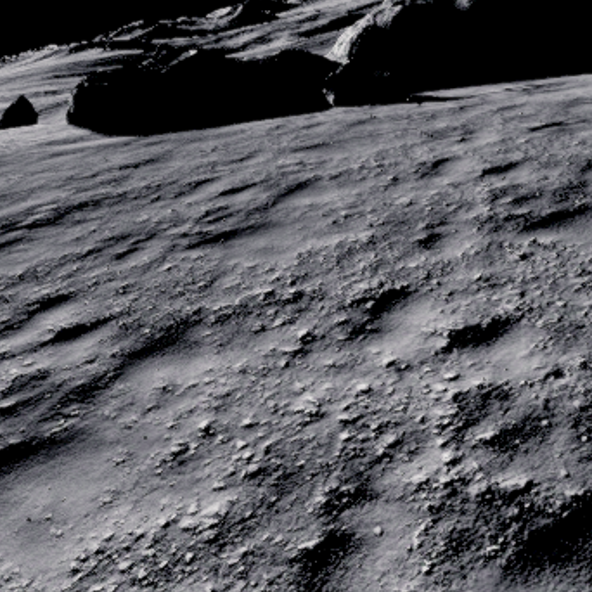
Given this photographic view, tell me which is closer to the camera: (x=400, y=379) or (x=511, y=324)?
(x=400, y=379)

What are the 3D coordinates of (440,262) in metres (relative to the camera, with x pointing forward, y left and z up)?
(5.69, -1.50, 0.33)

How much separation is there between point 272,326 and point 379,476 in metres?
2.24

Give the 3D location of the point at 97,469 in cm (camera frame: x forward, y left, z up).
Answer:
(396, 142, -126)

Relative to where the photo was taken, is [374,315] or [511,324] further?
[374,315]

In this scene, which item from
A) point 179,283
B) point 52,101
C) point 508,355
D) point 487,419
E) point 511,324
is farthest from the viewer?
point 52,101

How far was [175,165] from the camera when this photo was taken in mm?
11744

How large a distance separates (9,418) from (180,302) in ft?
6.66

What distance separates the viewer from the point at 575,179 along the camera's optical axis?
690 cm

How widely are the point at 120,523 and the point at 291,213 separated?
5.18m

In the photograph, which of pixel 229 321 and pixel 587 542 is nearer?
pixel 587 542

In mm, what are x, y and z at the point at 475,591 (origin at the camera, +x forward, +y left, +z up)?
(2536, -878, -1445)

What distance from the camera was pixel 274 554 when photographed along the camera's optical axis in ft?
9.79

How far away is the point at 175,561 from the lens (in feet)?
10.2

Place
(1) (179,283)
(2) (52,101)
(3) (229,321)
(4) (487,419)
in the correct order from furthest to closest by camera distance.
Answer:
1. (2) (52,101)
2. (1) (179,283)
3. (3) (229,321)
4. (4) (487,419)

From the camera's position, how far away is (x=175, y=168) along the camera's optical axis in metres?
11.5

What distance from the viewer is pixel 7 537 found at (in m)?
3.57

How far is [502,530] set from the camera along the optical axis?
9.16 feet

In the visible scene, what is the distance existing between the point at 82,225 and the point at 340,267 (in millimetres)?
5129

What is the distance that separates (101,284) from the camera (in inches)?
275

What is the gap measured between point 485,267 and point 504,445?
97.2 inches

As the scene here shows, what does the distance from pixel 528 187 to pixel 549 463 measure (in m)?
4.71

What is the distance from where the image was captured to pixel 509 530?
278 cm
